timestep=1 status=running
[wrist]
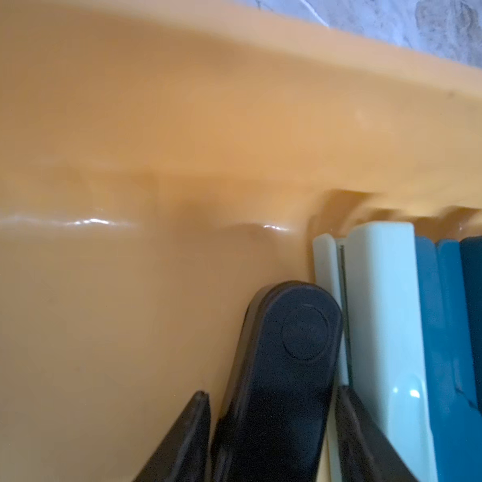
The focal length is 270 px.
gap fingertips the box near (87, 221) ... 86 mm.
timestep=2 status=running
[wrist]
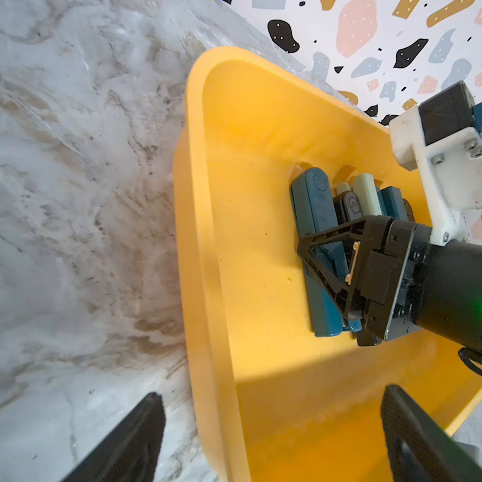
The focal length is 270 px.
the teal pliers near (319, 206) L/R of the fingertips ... Right.
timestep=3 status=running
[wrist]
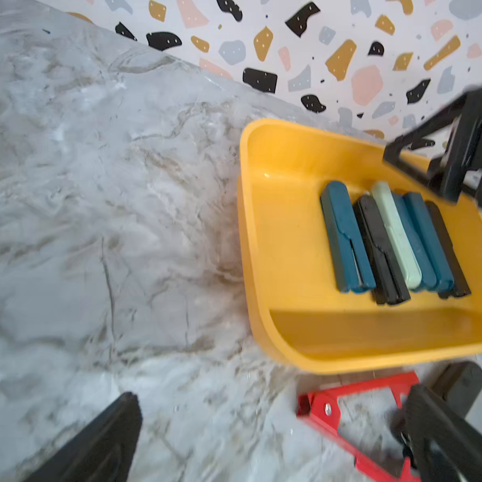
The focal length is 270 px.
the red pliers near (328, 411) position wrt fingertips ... Right 53 mm, down 132 mm, forward 86 mm.
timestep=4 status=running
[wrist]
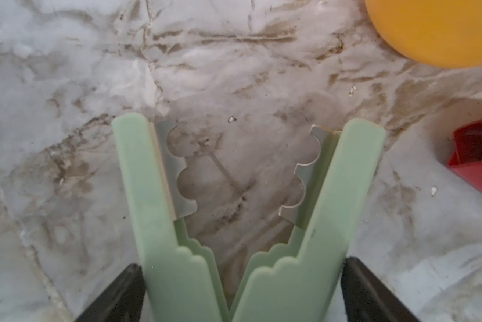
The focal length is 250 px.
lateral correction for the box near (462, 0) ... Right.
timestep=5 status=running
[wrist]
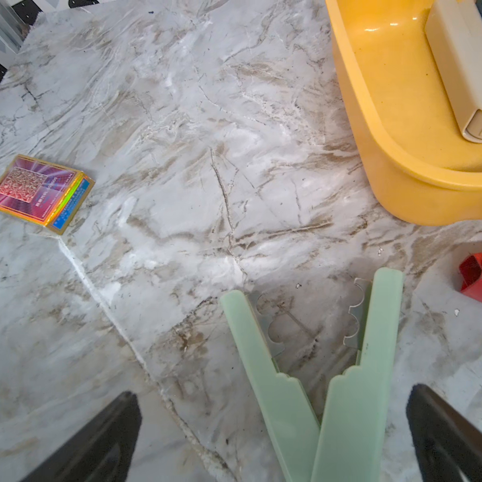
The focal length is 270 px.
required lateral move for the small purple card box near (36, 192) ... Left.
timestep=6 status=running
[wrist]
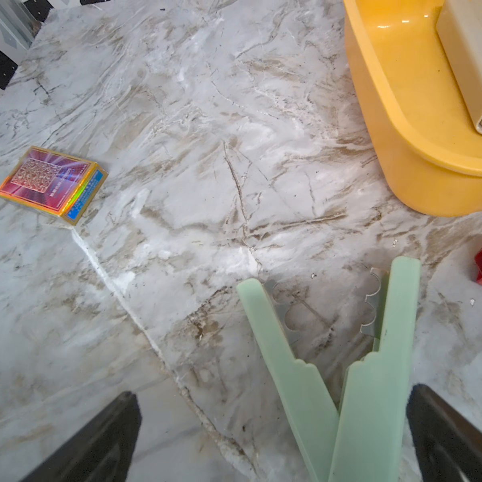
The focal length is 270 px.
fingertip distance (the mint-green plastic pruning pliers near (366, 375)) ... 75 mm.
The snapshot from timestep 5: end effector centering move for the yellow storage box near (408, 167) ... Right 71 mm, up 61 mm.
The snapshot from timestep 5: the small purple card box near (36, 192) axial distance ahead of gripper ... 186 mm.
